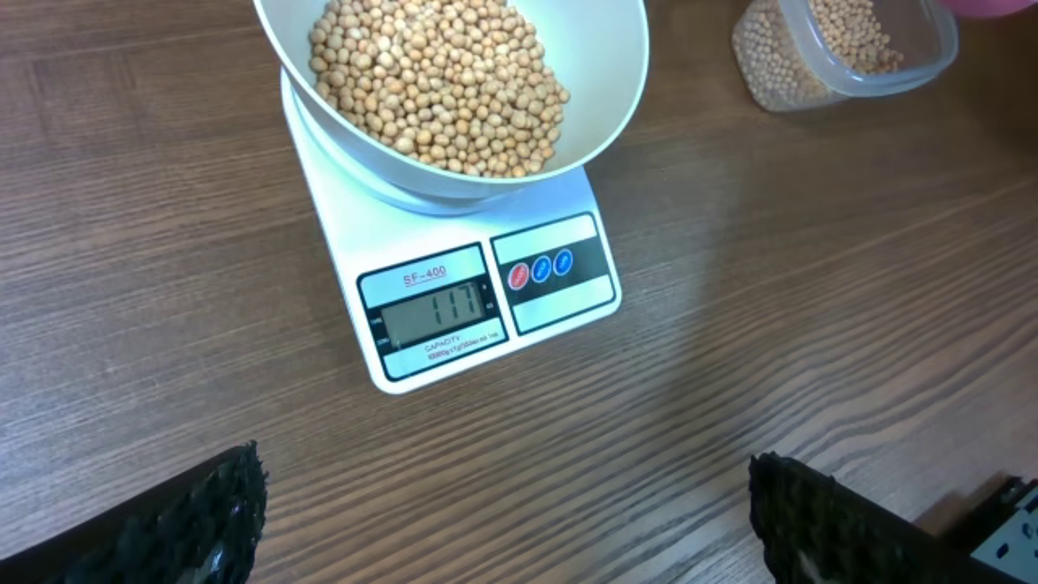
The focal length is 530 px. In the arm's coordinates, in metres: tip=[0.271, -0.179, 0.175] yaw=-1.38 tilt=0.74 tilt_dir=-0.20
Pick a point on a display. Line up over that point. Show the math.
Display: pixel (433, 313)
Where the gripper would land: (395, 433)
Gap right in the picture ~ 0.014 m
Gap up in the picture ~ 0.060 m
Picture right, in the arm's axes = (cos(yaw), sin(yaw)) = (cos(-1.38), sin(-1.38)) = (0.190, -0.982)
Picture up, in the arm's axes = (-sin(yaw), cos(yaw)) = (0.982, 0.190)
Move = gap right * picture right + gap up * picture up = 0.014 * (0.190, -0.982) + 0.060 * (0.982, 0.190) = (0.062, -0.002) m
Target = tip + move = (0.271, -0.179) + (0.062, -0.002) = (0.333, -0.181) m
Length of the move = sqrt(0.062**2 + (-0.002)**2) = 0.062 m
Lined up before moving (within 0.02 m)? 0.062 >= 0.02, so no
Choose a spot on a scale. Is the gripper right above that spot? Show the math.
Scale: pixel (477, 276)
Where the gripper would land: (395, 433)
Gap right in the picture ~ 0.036 m
Gap up in the picture ~ 0.081 m
Picture right, in the arm's axes = (cos(yaw), sin(yaw)) = (cos(-1.38), sin(-1.38)) = (0.190, -0.982)
Picture up, in the arm's axes = (-sin(yaw), cos(yaw)) = (0.982, 0.190)
Move = gap right * picture right + gap up * picture up = 0.036 * (0.190, -0.982) + 0.081 * (0.982, 0.190) = (0.086, -0.020) m
Target = tip + move = (0.271, -0.179) + (0.086, -0.020) = (0.357, -0.199) m
Length of the move = sqrt(0.086**2 + (-0.020)**2) = 0.088 m
Lined up (within 0.02 m)? 0.088 >= 0.02, so no
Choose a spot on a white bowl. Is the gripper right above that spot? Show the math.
White bowl: pixel (592, 31)
Where the gripper would land: (395, 433)
Gap right in the picture ~ 0.076 m
Gap up in the picture ~ 0.199 m
Picture right, in the arm's axes = (cos(yaw), sin(yaw)) = (cos(-1.38), sin(-1.38)) = (0.190, -0.982)
Picture up, in the arm's axes = (-sin(yaw), cos(yaw)) = (0.982, 0.190)
Move = gap right * picture right + gap up * picture up = 0.076 * (0.190, -0.982) + 0.199 * (0.982, 0.190) = (0.210, -0.037) m
Target = tip + move = (0.271, -0.179) + (0.210, -0.037) = (0.481, -0.216) m
Length of the move = sqrt(0.210**2 + (-0.037)**2) = 0.213 m
Lined up (within 0.02 m)? 0.213 >= 0.02, so no
